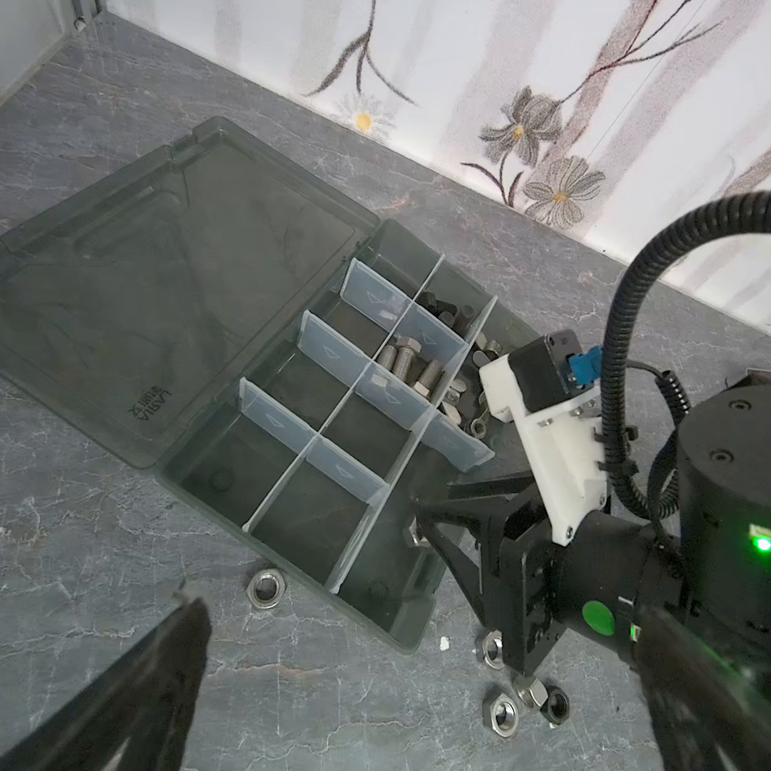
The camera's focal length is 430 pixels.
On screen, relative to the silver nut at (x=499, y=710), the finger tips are higher.
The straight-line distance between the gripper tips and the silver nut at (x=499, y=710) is 30.1 cm.
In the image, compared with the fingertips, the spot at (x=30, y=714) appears lower.
